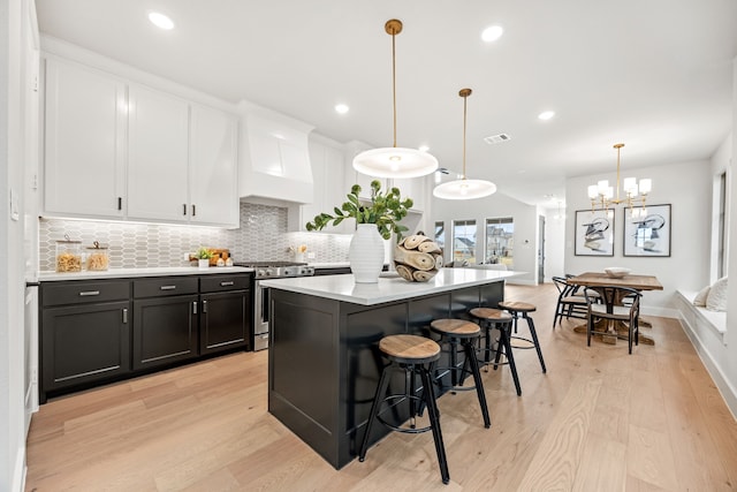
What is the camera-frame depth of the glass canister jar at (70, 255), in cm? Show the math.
Edge pixels: (67, 237), (67, 273)
True size parallel to the image plane ≈ 29.7 cm
Size in the image = 273 - 237 = 36 px
Focal length ≈ 310 px
Depth = focal length · true size / size in the image = 310 · 29.7 / 36 = 255.8 cm
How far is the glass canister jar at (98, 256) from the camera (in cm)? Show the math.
Edge pixels: (96, 240), (96, 271)
True size parallel to the image plane ≈ 27.3 cm
Size in the image = 271 - 240 = 31 px
Depth = focal length · true size / size in the image = 310 · 27.3 / 31 = 273.0 cm
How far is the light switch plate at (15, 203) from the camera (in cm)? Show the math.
Edge pixels: (13, 189), (15, 221)
True size parallel to the image plane ≈ 12.1 cm
Size in the image = √((15 - 13)² + (221 - 189)²) = 32 px
Depth = focal length · true size / size in the image = 310 · 12.1 / 32 = 117.2 cm
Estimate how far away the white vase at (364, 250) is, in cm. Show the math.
Edge pixels: (369, 223), (365, 284)
True size parallel to the image plane ≈ 38.3 cm
Size in the image = √((369 - 365)² + (284 - 223)²) = 61 px
Depth = focal length · true size / size in the image = 310 · 38.3 / 61 = 194.6 cm
